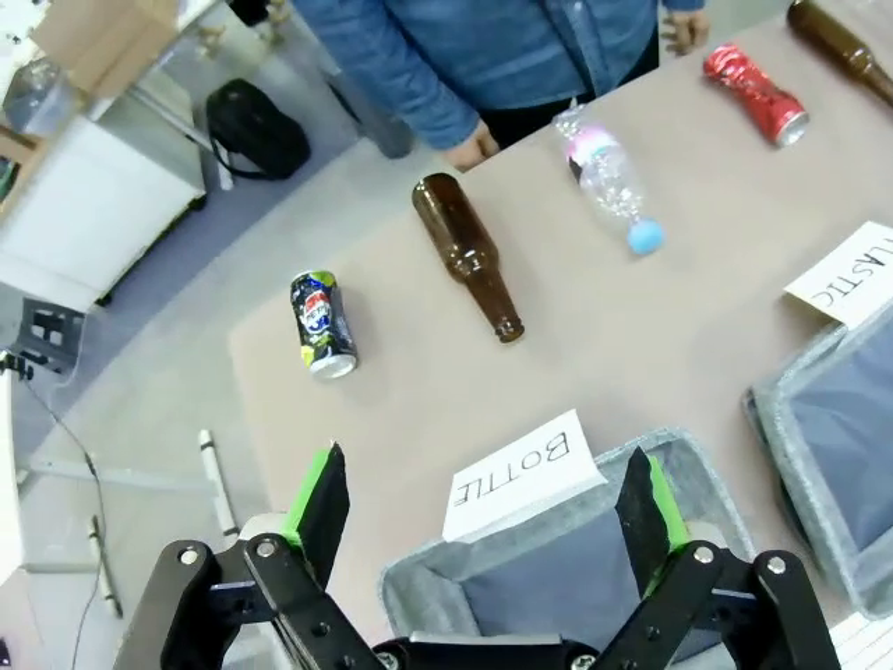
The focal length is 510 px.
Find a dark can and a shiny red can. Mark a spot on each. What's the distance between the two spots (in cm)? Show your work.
Dark can: pixel (323, 325), depth ≈ 52.1 cm
Shiny red can: pixel (754, 94), depth ≈ 41.1 cm
Difference in the image plane ≈ 50.6 cm
Depth difference = 52.1 - 41.1 = 11.0 cm
Distance = sqrt(difference in the image plane^2 + depth difference^2) = sqrt(50.6^2 + 11.0^2) = 51.8 cm
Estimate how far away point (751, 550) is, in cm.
27.8
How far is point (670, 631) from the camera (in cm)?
7.0
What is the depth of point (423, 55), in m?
0.57
